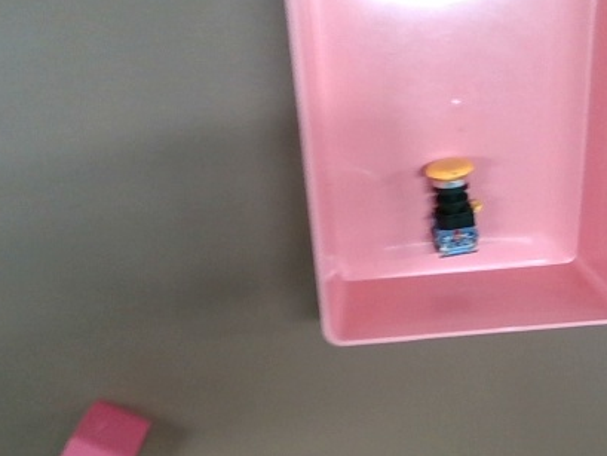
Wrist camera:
How far from the camera would you say the bin at pixel (468,311) is?
17.9 in
Give the depth of the red cube at pixel (101,447) relative to the camera.
21.0 in
Judge whether pixel (253,302) lies more than 10 in away from the camera. (yes/no)
yes
Give an estimate of the distance between the bin at pixel (468,311) and the red cube at pixel (101,447).
14.1 in
How far into the scene is pixel (358,431), counting from the camera?
22.9 in
Could you check if pixel (377,158) is closer to the camera than 40 in? (yes/no)
yes
How far back from the lens is pixel (448,284)?
19.8 in
Has pixel (184,98) got more than 35 in of space between it and the camera? (yes/no)
no
